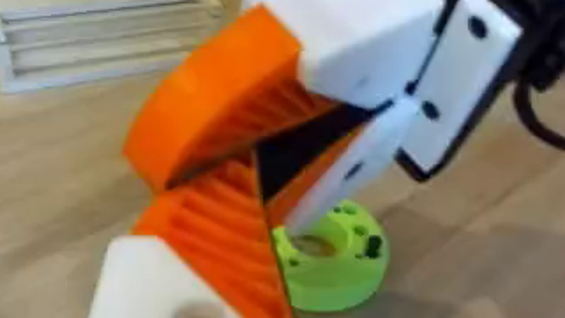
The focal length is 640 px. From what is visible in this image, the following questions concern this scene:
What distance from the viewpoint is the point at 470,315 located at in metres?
0.377

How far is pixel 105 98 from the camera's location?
510mm

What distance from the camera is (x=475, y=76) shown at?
0.194 m

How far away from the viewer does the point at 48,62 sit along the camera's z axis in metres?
0.519

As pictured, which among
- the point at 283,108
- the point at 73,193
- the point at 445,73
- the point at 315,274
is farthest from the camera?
the point at 73,193

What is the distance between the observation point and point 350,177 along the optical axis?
23.6cm

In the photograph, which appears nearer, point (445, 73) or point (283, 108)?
point (283, 108)

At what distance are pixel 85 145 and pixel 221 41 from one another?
32.0cm

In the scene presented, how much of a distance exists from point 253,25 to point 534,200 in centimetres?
36.9

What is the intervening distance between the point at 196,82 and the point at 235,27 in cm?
1.9

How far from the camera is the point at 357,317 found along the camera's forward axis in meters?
0.365

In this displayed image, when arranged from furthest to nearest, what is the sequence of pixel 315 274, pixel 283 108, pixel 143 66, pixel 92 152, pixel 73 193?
pixel 143 66
pixel 92 152
pixel 73 193
pixel 315 274
pixel 283 108

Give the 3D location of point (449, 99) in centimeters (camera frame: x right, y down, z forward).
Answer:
(5.4, -1.9, 20.6)

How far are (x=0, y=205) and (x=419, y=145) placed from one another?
0.931 feet

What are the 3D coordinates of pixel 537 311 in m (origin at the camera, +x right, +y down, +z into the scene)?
(0.154, 0.092, 0.387)

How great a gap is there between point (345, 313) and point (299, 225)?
0.460 ft

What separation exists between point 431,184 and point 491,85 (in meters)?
0.283

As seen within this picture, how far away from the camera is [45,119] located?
1.564 ft

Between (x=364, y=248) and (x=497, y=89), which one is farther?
(x=364, y=248)

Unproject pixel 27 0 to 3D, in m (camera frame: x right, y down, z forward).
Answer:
(-0.202, -0.125, 0.511)

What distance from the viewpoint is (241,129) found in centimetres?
16.7

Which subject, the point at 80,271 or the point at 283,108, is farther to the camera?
the point at 80,271

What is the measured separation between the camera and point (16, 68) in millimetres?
506
